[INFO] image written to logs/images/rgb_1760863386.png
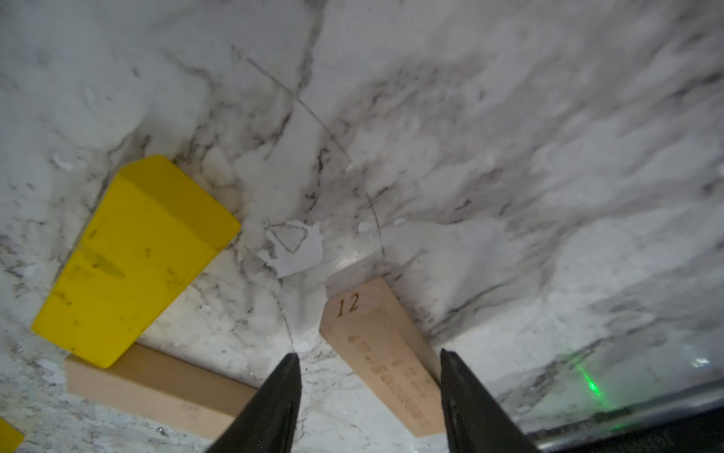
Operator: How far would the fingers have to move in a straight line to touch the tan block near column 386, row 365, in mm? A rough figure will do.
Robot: 11 millimetres
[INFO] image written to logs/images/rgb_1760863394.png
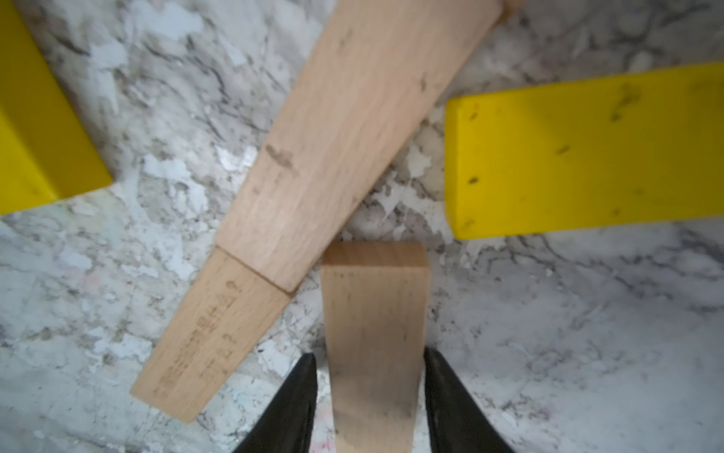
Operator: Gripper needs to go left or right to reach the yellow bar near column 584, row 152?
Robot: Right
